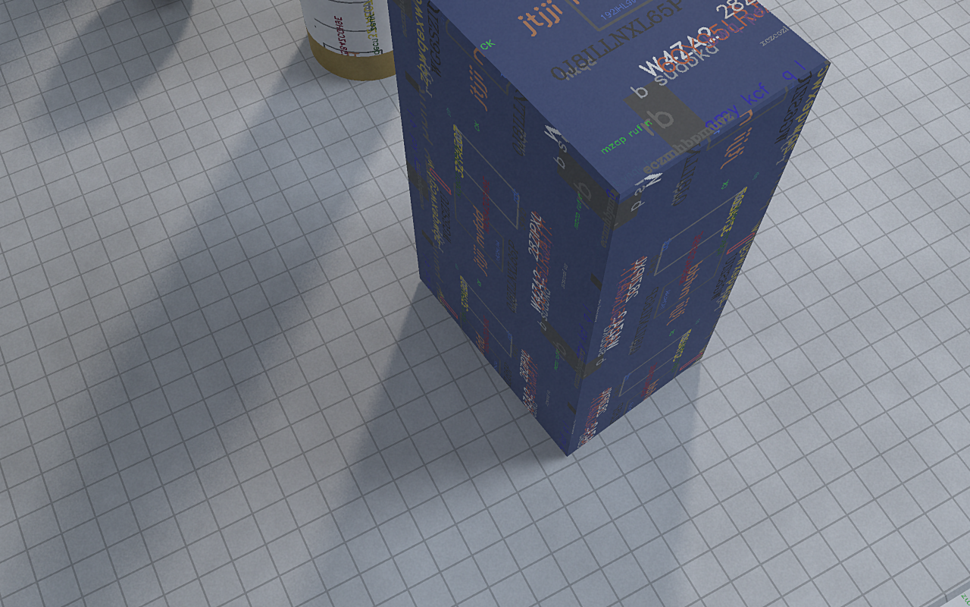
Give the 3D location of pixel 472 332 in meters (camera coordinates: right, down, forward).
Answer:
(-0.004, 0.010, 0.360)

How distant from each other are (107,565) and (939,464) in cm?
28.2

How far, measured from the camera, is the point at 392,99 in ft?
1.385

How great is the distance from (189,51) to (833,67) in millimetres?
277

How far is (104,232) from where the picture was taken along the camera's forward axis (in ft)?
1.282

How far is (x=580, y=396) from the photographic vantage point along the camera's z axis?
30.1cm

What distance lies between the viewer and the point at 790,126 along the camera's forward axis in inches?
9.49

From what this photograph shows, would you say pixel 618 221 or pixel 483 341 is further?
pixel 483 341

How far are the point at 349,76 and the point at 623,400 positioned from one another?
0.187m

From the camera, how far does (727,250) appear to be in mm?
285

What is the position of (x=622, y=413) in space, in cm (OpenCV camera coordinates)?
(4.8, 3.8, 35.1)

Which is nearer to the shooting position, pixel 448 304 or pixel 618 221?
pixel 618 221

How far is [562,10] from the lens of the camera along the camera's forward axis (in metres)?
0.234

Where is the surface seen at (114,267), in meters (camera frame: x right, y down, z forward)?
(-0.141, -0.014, 0.383)

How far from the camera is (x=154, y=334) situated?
370 mm

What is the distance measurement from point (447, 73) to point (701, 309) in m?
0.117

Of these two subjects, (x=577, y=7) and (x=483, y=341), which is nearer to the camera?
(x=577, y=7)

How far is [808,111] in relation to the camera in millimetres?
241

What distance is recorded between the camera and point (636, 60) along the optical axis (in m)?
0.227

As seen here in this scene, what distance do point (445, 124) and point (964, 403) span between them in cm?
21.7

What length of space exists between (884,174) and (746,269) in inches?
2.97
